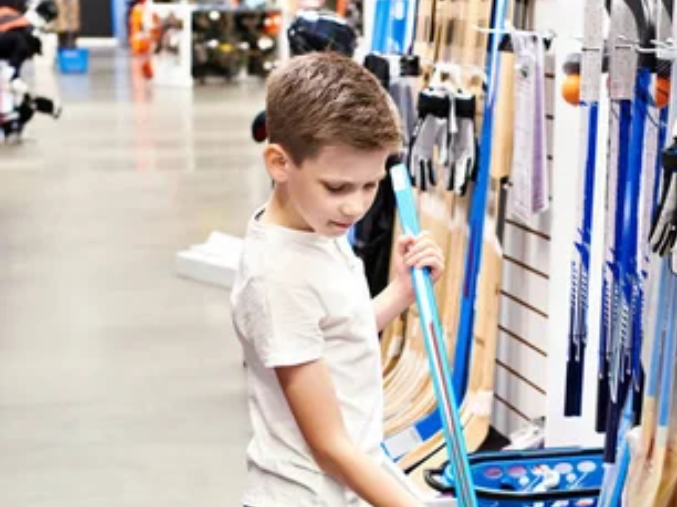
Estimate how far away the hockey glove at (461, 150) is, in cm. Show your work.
Edge pixels: (462, 93), (461, 195)
Actual size ≈ 29.3 cm
Apparent size = sqrt((462 - 461)^2 + (195 - 93)^2) = 102 px
Focal length ≈ 1620 px
Distance from the camera = focal length * actual size / apparent size = 1620 * 29.3 / 102 = 465.4 cm
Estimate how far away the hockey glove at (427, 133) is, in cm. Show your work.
Edge pixels: (439, 90), (423, 192)
Actual size ≈ 30.0 cm
Apparent size = sqrt((439 - 423)^2 + (192 - 90)^2) = 103 px
Distance from the camera = focal length * actual size / apparent size = 1620 * 30.0 / 103 = 471.8 cm
